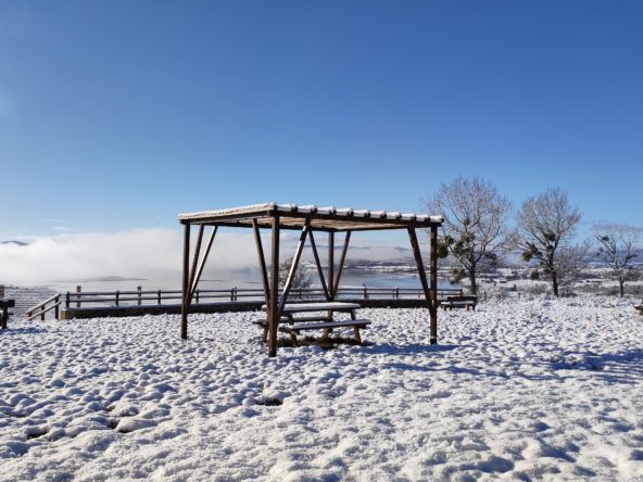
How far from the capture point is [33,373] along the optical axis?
22.5 ft

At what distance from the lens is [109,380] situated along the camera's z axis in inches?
256

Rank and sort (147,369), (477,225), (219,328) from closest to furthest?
(147,369) < (219,328) < (477,225)

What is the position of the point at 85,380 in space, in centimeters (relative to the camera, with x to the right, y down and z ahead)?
(-316, 187, 654)

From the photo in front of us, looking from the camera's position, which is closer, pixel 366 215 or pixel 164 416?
pixel 164 416

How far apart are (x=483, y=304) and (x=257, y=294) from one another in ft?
37.8

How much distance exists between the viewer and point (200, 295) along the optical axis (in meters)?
20.9

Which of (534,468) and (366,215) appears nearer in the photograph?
(534,468)

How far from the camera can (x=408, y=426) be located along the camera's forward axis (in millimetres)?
4745

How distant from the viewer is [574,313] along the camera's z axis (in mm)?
18982

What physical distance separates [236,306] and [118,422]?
14.7 metres

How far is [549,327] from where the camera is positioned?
13412 millimetres

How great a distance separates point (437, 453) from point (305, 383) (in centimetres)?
273

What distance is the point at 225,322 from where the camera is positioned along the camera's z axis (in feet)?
46.8

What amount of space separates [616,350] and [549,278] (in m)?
26.4

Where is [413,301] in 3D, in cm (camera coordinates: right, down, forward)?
(445, 295, 2433)

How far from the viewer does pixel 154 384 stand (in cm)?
625

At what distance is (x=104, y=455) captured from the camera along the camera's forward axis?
389 centimetres

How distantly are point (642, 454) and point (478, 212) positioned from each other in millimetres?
27825

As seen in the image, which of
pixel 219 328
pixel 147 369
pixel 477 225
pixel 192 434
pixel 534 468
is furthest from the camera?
pixel 477 225

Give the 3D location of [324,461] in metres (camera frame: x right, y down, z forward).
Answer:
(0.02, 1.71, 3.81)

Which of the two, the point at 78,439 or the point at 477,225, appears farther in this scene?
the point at 477,225

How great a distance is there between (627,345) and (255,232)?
7744 millimetres
